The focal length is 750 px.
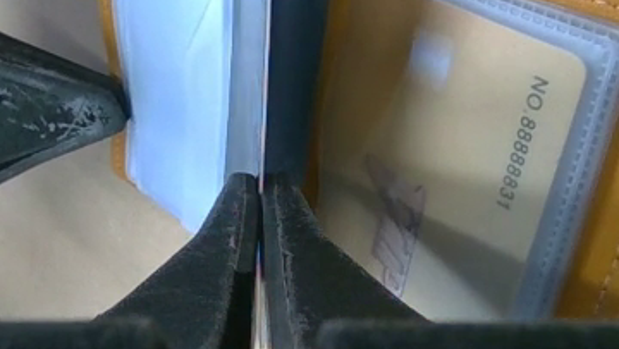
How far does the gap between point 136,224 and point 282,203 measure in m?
0.141

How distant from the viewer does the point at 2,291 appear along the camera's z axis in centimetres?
37.6

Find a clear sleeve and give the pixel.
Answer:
(540, 262)

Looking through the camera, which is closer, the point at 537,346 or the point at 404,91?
the point at 537,346

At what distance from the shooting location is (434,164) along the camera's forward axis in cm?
14.7

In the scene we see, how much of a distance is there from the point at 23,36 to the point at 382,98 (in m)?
0.174

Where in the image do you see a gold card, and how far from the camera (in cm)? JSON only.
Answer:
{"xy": [446, 141], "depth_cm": 14.4}

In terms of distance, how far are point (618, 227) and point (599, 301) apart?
0.047 feet

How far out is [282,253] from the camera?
3.96 inches

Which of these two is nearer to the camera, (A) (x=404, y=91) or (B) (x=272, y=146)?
(A) (x=404, y=91)

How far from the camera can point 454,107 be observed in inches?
5.54

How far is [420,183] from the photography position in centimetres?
15.1

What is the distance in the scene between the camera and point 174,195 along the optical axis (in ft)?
0.697

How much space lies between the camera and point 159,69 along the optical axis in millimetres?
197

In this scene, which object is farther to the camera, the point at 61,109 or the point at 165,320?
the point at 61,109

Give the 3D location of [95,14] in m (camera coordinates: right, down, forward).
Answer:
(-0.068, -0.050, 0.229)

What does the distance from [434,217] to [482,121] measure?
0.077ft

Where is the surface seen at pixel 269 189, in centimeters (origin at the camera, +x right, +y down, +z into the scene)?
(-0.7, 0.3, 13.1)

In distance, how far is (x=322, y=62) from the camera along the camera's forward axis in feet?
0.534
